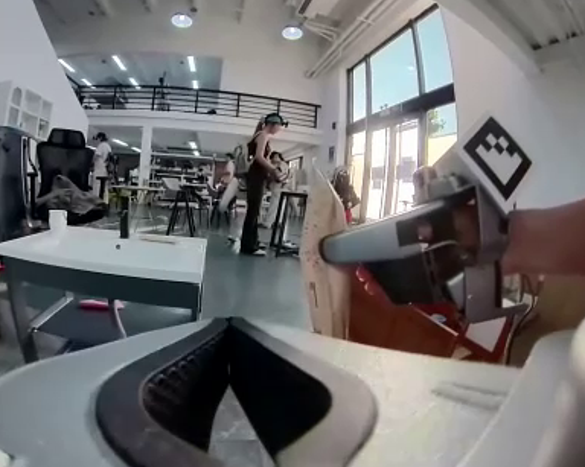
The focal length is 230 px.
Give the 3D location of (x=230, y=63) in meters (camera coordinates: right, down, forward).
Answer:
(-1.655, -5.232, 5.739)

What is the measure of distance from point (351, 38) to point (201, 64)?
15.869 ft

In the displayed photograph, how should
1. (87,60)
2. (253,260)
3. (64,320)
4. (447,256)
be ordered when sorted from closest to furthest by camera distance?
1. (447,256)
2. (64,320)
3. (253,260)
4. (87,60)

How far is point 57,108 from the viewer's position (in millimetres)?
2192

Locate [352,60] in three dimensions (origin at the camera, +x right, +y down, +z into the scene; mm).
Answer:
(1903, -4681, 5448)

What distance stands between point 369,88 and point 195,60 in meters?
5.633

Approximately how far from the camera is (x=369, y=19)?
3.873 meters

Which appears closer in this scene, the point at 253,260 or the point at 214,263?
the point at 214,263

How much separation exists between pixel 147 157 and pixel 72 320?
6255 millimetres

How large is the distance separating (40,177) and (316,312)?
2.286 metres

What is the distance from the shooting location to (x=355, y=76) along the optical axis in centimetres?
567.8

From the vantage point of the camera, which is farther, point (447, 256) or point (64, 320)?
point (64, 320)

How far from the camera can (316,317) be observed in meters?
0.214

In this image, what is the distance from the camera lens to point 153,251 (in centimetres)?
71.4

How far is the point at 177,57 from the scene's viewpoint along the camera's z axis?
5.621 m

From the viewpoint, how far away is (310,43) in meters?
6.281

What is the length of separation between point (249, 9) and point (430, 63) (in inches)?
205.72

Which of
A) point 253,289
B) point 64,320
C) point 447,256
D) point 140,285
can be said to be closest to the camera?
point 447,256

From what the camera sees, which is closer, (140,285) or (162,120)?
(140,285)

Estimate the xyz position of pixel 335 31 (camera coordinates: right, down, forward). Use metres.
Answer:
(1.479, -5.332, 4.968)

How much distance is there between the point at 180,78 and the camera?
627.6 cm

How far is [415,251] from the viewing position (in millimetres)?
174

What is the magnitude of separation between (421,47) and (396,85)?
947 millimetres
